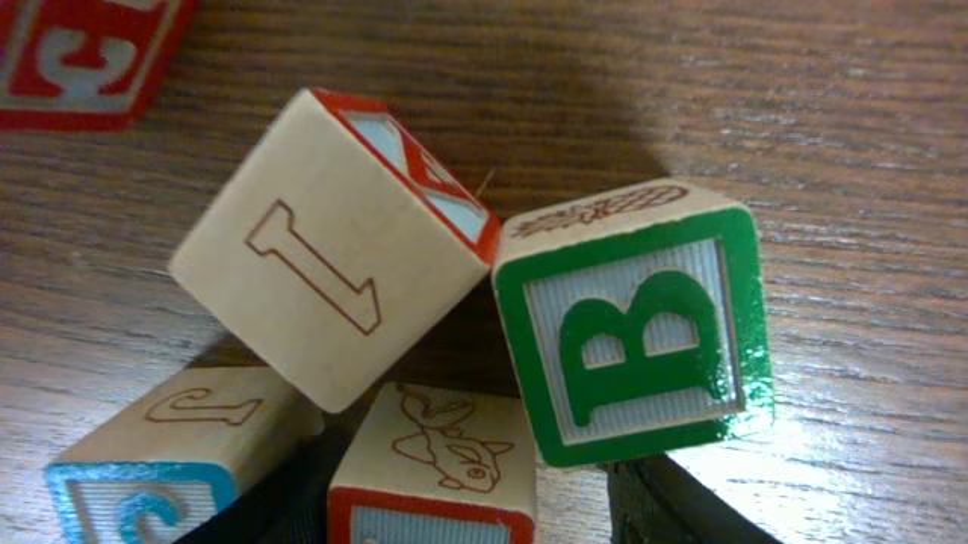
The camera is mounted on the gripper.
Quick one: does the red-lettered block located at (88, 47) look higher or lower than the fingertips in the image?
higher
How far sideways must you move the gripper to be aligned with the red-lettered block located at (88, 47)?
left by 5.5 cm
